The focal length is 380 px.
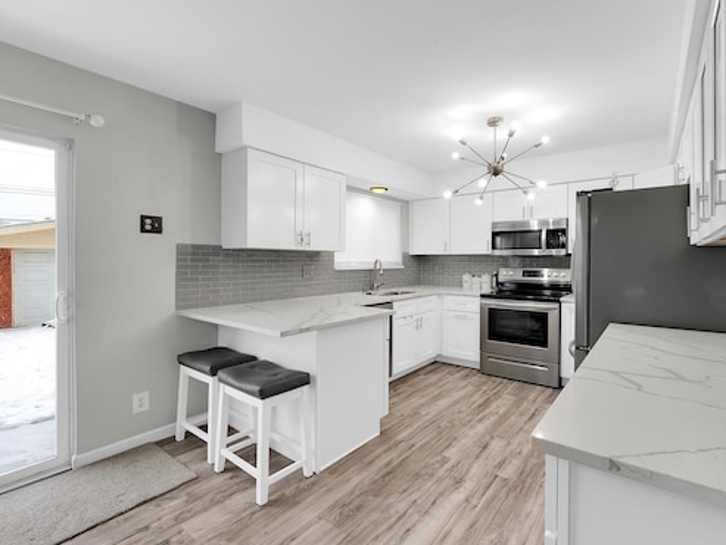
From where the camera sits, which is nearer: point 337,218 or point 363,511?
point 363,511

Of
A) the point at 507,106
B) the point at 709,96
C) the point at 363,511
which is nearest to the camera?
the point at 709,96

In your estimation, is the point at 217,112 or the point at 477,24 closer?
the point at 477,24

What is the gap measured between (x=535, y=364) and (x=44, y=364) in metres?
4.08

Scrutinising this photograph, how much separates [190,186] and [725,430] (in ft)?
10.2

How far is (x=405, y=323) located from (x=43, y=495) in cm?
309

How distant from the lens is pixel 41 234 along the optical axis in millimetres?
2311

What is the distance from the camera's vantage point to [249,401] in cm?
209

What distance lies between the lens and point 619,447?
2.41 ft

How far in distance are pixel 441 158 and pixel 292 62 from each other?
7.97 feet

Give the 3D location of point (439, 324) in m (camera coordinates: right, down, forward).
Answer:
(0.93, 0.64, 4.70)

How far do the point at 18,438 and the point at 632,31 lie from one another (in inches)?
162

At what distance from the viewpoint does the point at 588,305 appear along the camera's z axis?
7.06 feet

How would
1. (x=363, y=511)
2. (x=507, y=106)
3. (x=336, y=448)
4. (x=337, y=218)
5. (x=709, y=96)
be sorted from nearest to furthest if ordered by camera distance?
(x=709, y=96) < (x=363, y=511) < (x=336, y=448) < (x=507, y=106) < (x=337, y=218)

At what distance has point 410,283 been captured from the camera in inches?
215

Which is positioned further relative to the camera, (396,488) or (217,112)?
(217,112)

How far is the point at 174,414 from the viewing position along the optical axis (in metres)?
2.82

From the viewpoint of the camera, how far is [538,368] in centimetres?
392

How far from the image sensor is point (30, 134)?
7.32 feet

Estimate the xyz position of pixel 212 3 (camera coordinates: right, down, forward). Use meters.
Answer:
(-0.71, -1.26, 1.82)

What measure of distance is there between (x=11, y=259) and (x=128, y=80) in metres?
1.33

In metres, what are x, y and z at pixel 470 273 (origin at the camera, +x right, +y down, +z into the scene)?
(1.44, 0.01, 5.18)

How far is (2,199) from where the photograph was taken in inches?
86.2
